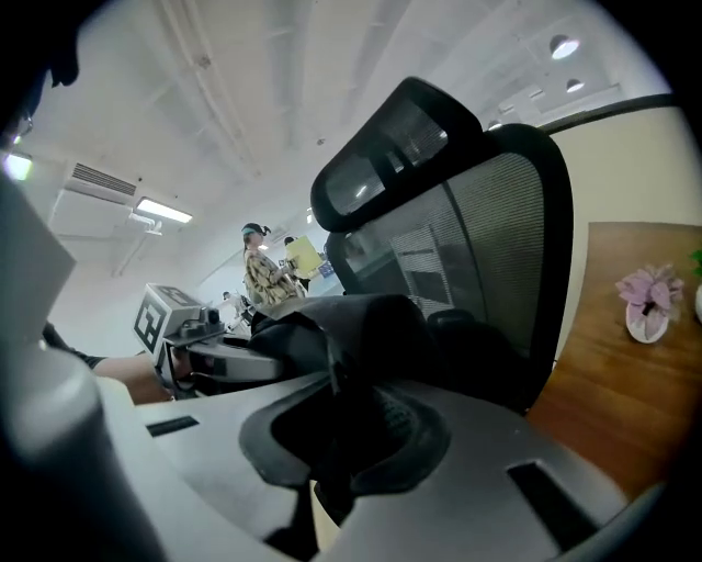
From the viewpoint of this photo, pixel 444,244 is 0.28 m away.
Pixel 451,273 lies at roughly 0.29 m from the camera.
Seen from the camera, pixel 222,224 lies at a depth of 2.95 m.
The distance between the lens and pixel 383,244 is 0.37 m.
